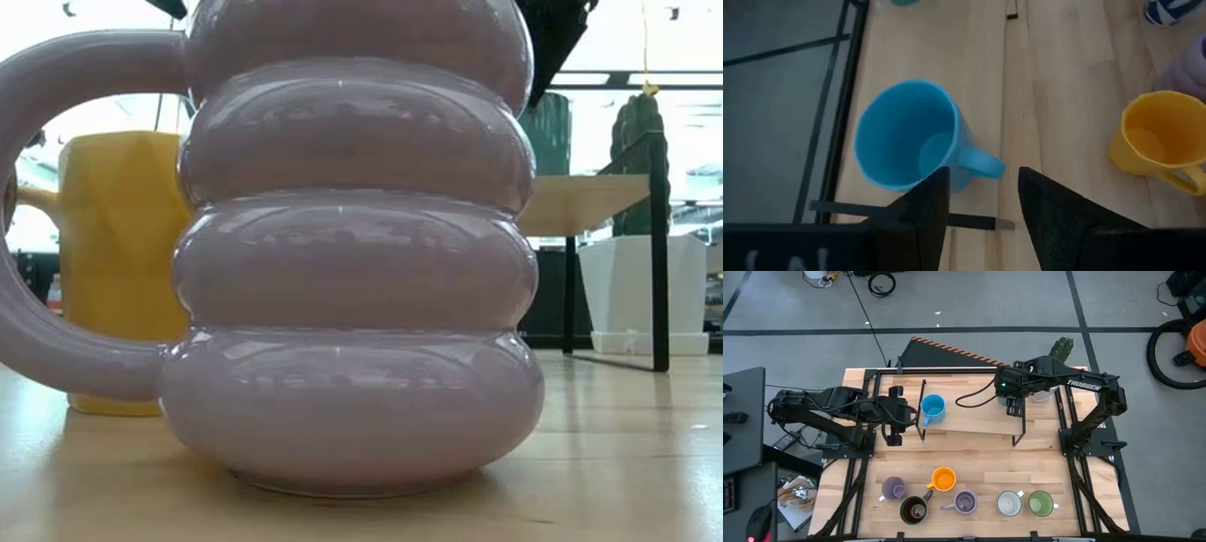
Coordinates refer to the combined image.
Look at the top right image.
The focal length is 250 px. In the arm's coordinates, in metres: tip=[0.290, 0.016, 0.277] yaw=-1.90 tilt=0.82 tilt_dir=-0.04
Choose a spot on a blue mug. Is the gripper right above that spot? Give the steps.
Blue mug: pixel (908, 143)
Spot straight below the gripper: (1030, 227)
Error right in the image ≈ -0.097 m
Error up in the image ≈ 0.066 m
Image right, in the arm's axes = (cos(yaw), sin(yaw)) = (cos(-1.90), sin(-1.90)) = (-0.323, -0.946)
Image up, in the arm's axes = (-sin(yaw), cos(yaw)) = (0.946, -0.323)
Move = error right × image right + error up × image up = -0.097 × (-0.323, -0.946) + 0.066 × (0.946, -0.323) = (0.094, 0.070) m
New position = tip + move = (0.290, 0.016) + (0.094, 0.070) = (0.384, 0.086) m
Distance to move = √(0.094² + 0.070²) = 0.117 m
Lined up (within 0.02 m)? 0.117 ≥ 0.02, so no
